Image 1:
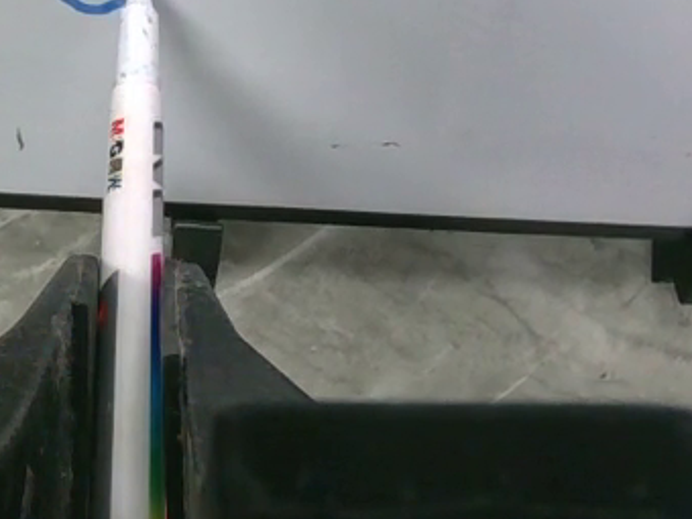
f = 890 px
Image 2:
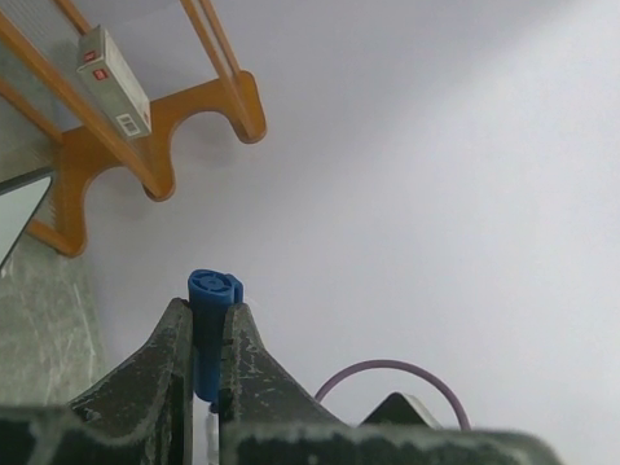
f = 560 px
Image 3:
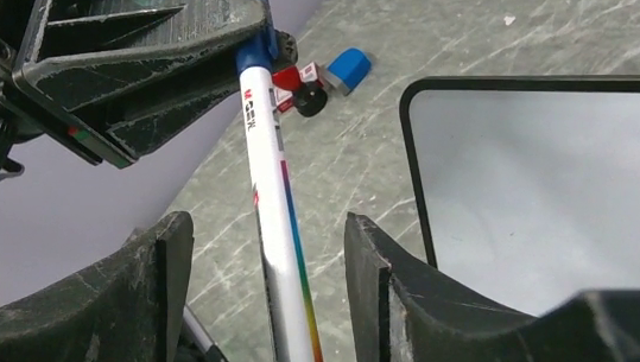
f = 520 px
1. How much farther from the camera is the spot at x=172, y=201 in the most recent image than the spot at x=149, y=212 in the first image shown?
62 centimeters.
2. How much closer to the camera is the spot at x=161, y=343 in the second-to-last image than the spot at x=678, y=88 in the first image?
12 centimeters.
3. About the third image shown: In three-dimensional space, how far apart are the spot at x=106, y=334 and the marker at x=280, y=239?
5 centimeters.
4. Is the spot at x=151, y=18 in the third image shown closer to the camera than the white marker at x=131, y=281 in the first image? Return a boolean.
False
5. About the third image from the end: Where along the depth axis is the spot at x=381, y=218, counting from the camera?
25 centimeters.
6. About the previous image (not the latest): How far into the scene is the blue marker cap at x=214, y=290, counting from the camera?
14 centimeters.
